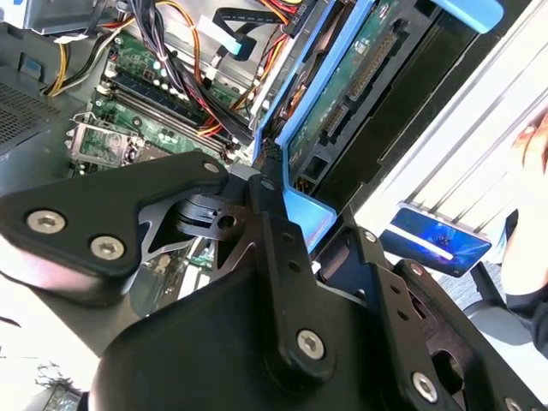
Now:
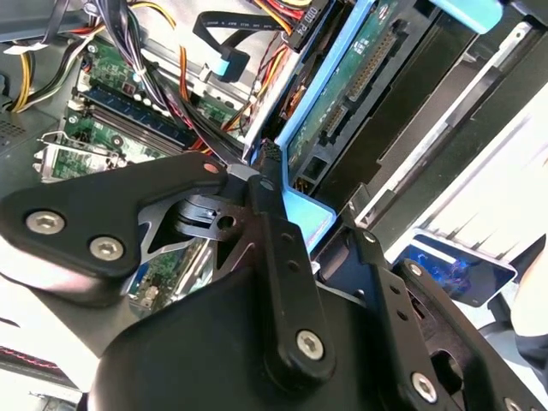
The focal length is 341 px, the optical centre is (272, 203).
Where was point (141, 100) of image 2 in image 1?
[160, 85]
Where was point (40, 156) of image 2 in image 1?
[71, 134]
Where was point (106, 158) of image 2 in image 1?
[127, 137]
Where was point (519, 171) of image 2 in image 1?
[491, 150]
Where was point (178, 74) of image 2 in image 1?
[191, 62]
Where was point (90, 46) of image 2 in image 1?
[117, 39]
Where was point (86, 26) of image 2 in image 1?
[116, 21]
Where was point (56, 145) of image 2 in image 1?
[85, 125]
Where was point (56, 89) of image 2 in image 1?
[85, 76]
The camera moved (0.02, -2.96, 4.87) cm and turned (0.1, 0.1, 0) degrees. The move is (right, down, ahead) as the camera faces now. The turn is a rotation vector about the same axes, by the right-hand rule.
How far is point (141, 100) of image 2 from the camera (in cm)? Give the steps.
Same point in image 1: (160, 85)
Lens distortion: small
Corrected for the turn = (160, 85) rotated by (-0.1, -0.1, 0) degrees = (159, 86)
Disparity in x = 159 - 141 = 18 px
Pixels from centre = 159 - 272 = -113 px
Depth = (focal length * move right - pixels from centre * move ahead) / disparity = (341 * 0.02 - (-113) * 4.87) / 18 = (6.82 - (-550.31)) / 18 = 557.13 / 18 = 31.0 cm
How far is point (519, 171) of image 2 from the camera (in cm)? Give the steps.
Same point in image 1: (491, 150)
Lens distortion: small
Corrected for the turn = (491, 150) rotated by (-0.1, -0.1, 0) degrees = (490, 151)
Disparity in x = 490 - 519 = -29 px
Pixels from centre = 490 - 272 = 218 px
Depth = (focal length * move right - pixels from centre * move ahead) / disparity = (341 * 0.02 - 218 * 4.87) / (-29) = (6.82 - 1061.66) / (-29) = -1054.84 / (-29) = 36.4 cm
